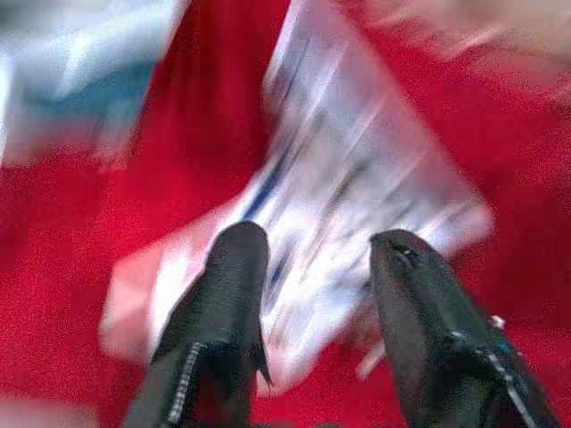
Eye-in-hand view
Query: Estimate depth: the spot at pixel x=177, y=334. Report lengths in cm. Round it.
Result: 6cm from the camera.
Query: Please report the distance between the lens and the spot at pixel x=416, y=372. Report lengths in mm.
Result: About 67mm from the camera.
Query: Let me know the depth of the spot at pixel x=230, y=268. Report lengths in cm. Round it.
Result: 7cm or so.
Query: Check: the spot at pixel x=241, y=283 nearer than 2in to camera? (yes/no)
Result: No.
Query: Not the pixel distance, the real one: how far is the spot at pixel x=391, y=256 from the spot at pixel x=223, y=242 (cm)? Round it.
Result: About 4cm.
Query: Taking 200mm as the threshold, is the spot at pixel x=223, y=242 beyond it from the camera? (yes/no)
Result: No.
